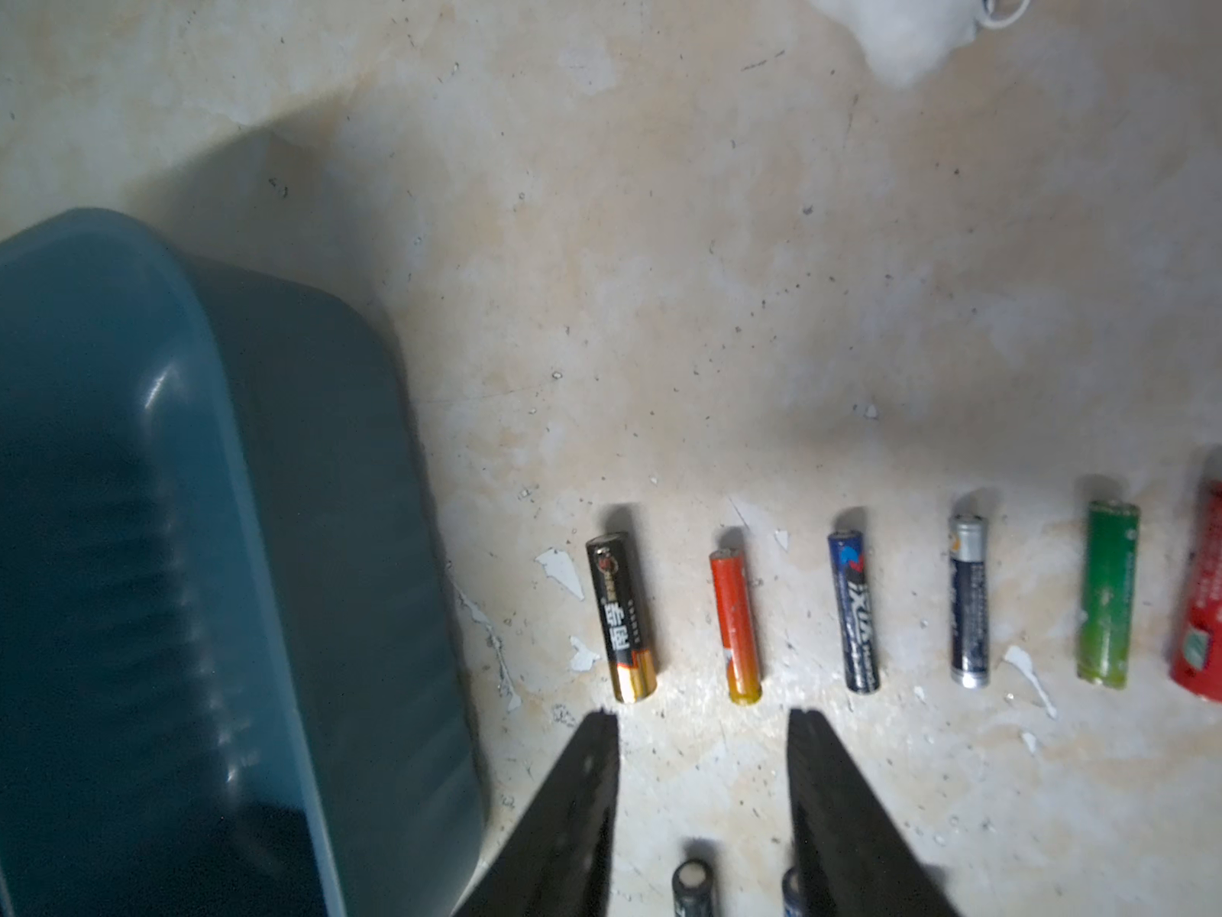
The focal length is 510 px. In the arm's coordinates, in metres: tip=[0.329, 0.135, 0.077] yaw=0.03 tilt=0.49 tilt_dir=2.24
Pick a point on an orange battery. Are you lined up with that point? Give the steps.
Orange battery: pixel (728, 565)
Where the gripper would land: (762, 609)
Offset right in the picture ~ -0.009 m
Offset up in the picture ~ 0.014 m
Picture right, in the arm's axes = (cos(yaw), sin(yaw)) = (cos(0.03), sin(0.03)) = (1.000, 0.030)
Picture up, in the arm's axes = (-sin(yaw), cos(yaw)) = (-0.030, 1.000)
Move = offset right * picture right + offset up * picture up = -0.009 * (1.000, 0.030) + 0.014 * (-0.030, 1.000) = (-0.009, 0.014) m
Goal = tip + move = (0.329, 0.135) + (-0.009, 0.014) = (0.320, 0.149) m
Length of the move = sqrt((-0.009)**2 + 0.014**2) = 0.017 m
Lined up (within 0.02 m)? 0.017 < 0.02, so yes
